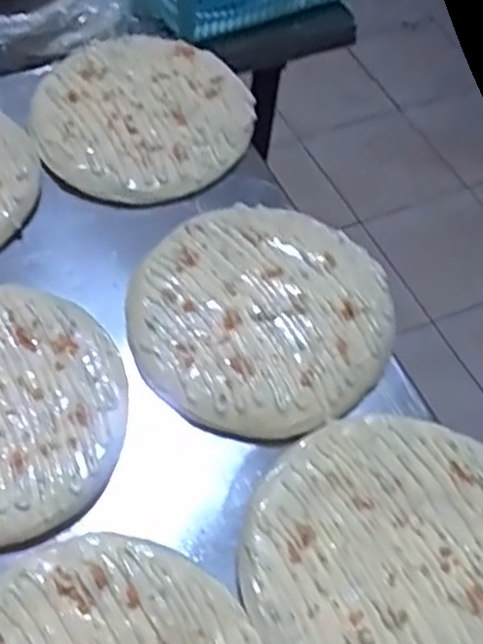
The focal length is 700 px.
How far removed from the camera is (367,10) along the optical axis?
2.06 m

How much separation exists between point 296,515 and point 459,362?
1025 mm

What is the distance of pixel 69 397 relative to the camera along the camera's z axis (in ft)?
1.61

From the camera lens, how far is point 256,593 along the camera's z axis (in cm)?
42.8

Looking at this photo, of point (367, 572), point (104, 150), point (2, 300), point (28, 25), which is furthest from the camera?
point (28, 25)

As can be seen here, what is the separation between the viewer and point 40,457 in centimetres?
46.2

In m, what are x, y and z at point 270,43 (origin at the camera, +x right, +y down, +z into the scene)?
(0.032, -0.337, 0.900)

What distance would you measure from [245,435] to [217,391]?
3.7 centimetres

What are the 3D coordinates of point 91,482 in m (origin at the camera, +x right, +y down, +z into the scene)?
(-0.101, 0.109, 0.459)

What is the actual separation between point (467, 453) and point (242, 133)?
33.2 centimetres

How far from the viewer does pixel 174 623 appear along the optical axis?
1.346 ft

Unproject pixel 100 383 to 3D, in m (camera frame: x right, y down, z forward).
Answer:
(-0.102, 0.046, 0.498)

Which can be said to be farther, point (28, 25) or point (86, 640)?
point (28, 25)

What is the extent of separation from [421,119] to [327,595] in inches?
65.91

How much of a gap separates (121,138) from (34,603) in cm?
39.8

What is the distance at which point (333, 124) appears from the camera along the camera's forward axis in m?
1.73

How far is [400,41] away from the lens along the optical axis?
6.899 feet

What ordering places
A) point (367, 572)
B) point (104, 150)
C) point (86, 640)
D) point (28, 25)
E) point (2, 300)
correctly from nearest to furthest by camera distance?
1. point (86, 640)
2. point (367, 572)
3. point (2, 300)
4. point (104, 150)
5. point (28, 25)

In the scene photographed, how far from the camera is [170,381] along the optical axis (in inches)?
19.83

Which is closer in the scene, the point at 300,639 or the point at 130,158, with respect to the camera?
the point at 300,639

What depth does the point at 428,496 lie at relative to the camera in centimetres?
47.5

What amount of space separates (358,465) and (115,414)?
0.560 feet

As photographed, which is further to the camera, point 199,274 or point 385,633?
point 199,274
